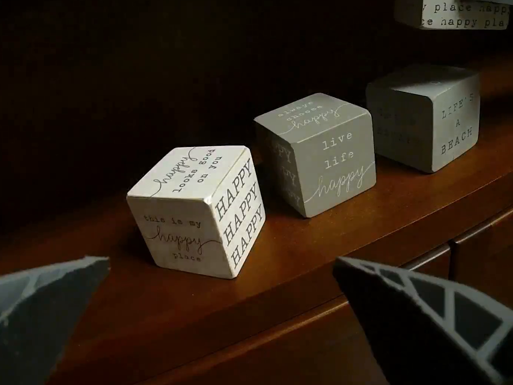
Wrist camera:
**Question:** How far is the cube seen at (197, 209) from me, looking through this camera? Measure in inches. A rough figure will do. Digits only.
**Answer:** 10

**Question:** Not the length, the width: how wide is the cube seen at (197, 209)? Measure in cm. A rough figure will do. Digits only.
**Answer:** 11

